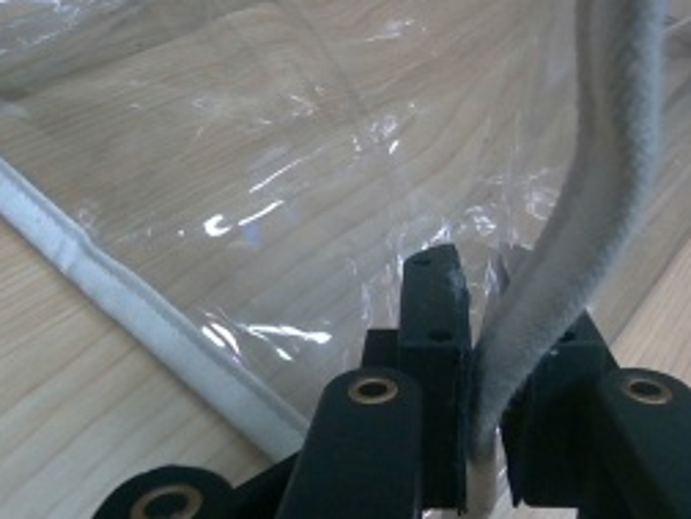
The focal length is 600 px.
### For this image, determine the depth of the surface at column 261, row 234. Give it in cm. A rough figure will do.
About 17 centimeters.

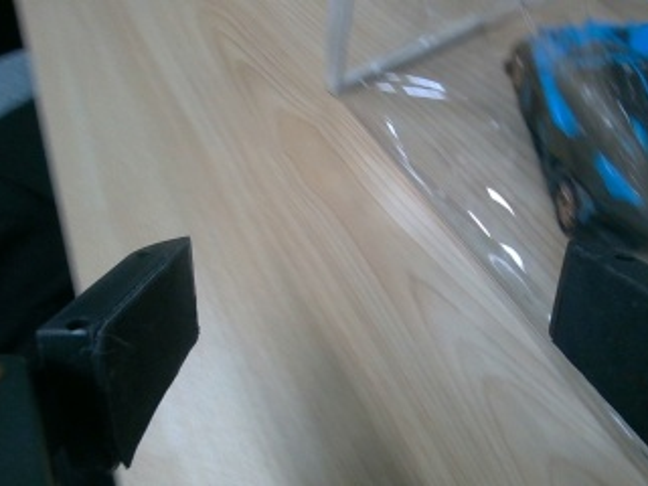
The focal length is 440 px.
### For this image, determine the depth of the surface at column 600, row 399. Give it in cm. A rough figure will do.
About 14 centimeters.

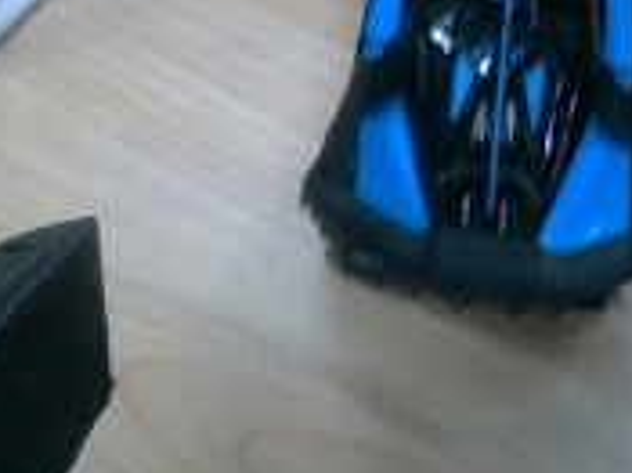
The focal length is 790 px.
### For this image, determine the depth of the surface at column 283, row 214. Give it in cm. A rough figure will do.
About 18 centimeters.

